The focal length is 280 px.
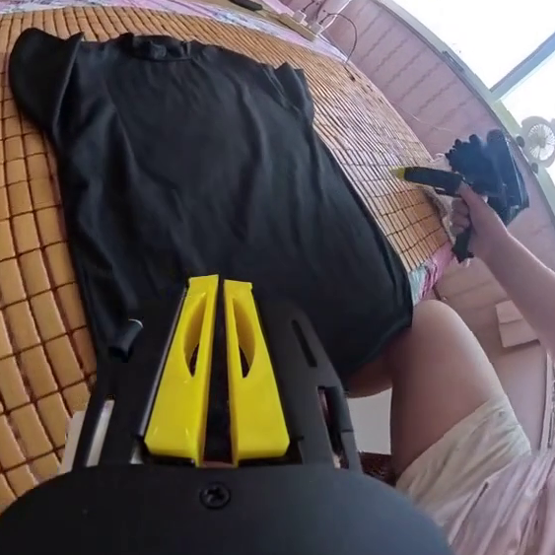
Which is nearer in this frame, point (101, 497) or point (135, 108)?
point (101, 497)

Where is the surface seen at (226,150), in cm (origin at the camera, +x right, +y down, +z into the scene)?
(-7.3, -19.3, 38.9)

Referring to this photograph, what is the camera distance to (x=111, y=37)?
375 mm

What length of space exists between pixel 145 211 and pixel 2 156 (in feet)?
0.690

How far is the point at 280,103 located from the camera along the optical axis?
0.544m

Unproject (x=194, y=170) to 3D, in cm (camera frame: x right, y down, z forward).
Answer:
(-10.8, -14.6, 34.6)

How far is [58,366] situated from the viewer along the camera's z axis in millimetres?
190

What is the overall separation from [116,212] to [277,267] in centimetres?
21.2

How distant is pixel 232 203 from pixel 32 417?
33.7 cm

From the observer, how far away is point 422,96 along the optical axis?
1.553m

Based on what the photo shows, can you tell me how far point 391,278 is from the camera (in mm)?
498

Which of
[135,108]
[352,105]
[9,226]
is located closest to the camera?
[9,226]

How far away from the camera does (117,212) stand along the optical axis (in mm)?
270

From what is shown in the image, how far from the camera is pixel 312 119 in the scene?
0.591 metres

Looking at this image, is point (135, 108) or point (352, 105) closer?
point (135, 108)

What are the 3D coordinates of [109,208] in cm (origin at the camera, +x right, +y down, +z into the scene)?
(-18.5, -7.9, 26.6)

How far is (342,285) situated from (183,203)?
25.9 centimetres

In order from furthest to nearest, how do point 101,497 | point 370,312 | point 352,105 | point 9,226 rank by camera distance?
1. point 352,105
2. point 370,312
3. point 9,226
4. point 101,497

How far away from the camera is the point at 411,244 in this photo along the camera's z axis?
2.115ft

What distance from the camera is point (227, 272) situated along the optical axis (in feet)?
1.049

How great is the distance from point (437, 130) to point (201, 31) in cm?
166.0

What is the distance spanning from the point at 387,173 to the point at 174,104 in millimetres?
615

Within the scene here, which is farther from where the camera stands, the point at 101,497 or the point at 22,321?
the point at 22,321
